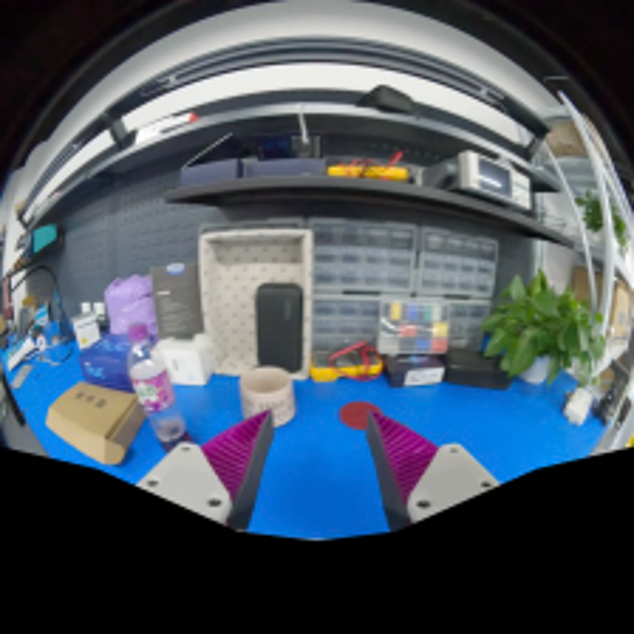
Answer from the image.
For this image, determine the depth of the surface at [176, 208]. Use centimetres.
roughly 70.2 cm
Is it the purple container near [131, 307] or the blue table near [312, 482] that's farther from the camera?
the purple container
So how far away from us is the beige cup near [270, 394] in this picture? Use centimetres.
roughly 39.7 cm
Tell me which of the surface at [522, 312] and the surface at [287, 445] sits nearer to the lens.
the surface at [287, 445]
